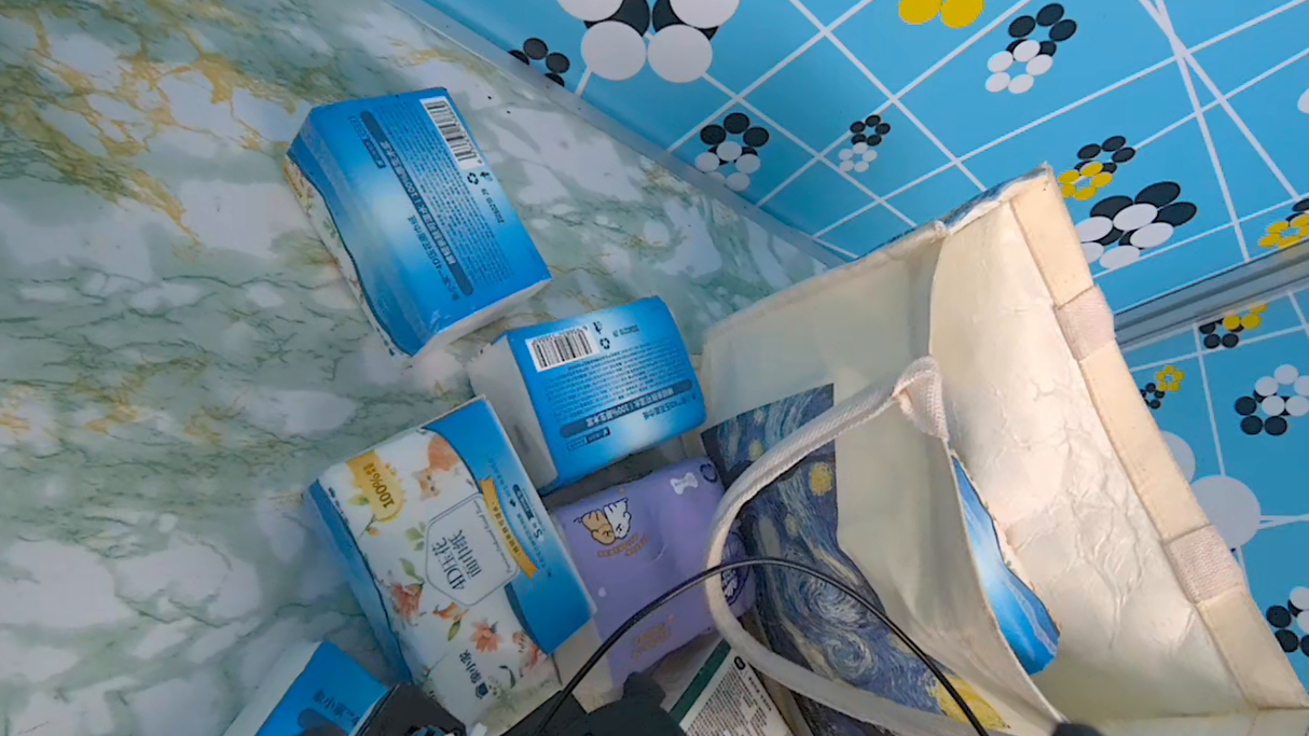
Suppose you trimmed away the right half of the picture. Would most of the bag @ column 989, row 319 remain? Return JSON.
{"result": "no"}

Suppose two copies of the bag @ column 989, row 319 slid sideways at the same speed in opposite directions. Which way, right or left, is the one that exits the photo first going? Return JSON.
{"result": "right"}

